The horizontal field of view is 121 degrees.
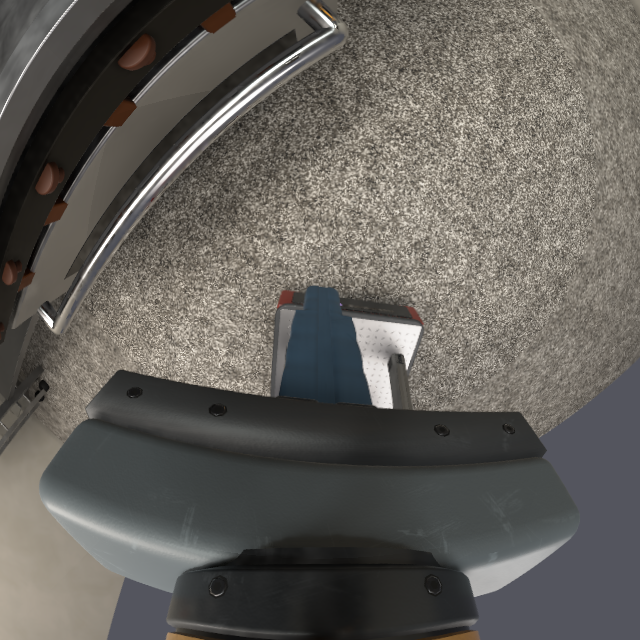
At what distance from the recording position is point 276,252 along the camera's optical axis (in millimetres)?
1118

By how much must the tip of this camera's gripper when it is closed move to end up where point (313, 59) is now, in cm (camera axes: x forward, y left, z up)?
(16.7, 1.1, 42.1)

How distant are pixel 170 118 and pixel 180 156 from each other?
15.5cm

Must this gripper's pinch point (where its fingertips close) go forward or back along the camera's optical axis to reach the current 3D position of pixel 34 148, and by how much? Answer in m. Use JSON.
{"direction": "forward", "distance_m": 0.042}

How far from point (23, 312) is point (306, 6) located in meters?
0.975

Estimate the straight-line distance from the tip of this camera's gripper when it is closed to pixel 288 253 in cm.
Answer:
95.0

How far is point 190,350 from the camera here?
1331 millimetres

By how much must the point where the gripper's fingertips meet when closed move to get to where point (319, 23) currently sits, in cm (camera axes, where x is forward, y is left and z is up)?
(12.5, 0.1, 48.1)

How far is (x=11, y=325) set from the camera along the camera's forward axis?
542 millimetres

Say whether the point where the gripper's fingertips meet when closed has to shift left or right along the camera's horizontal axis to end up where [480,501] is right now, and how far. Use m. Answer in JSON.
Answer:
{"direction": "right", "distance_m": 0.034}

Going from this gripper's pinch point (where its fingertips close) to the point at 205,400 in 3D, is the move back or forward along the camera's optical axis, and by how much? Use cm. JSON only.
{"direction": "back", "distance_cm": 13.6}

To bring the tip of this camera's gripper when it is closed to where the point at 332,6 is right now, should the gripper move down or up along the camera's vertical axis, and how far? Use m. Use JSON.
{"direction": "up", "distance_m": 0.654}

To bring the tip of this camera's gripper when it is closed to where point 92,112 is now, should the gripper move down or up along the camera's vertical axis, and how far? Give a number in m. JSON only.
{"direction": "up", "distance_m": 0.282}

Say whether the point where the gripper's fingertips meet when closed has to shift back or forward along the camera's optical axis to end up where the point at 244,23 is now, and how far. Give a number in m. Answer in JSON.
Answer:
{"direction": "forward", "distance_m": 0.116}

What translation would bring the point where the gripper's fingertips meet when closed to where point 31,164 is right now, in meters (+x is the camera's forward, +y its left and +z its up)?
(0.053, 0.429, 0.219)

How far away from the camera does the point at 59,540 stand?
1.277m

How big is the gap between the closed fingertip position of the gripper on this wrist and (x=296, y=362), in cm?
9.8

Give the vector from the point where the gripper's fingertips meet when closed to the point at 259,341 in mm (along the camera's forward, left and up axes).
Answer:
(1095, 264, -105)

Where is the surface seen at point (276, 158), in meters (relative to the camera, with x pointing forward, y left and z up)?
(0.953, 0.152, 0.565)
